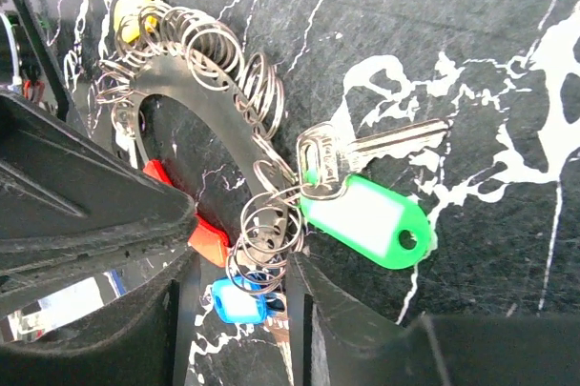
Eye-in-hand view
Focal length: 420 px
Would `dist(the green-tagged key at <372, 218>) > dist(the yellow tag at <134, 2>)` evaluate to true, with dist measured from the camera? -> No.
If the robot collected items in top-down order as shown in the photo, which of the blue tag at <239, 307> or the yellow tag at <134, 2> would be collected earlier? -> The yellow tag.
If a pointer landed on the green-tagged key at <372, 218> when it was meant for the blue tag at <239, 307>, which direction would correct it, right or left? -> Left.
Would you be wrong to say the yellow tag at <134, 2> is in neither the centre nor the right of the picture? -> No.
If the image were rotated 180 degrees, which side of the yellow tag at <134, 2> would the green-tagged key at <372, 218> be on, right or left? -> Left.
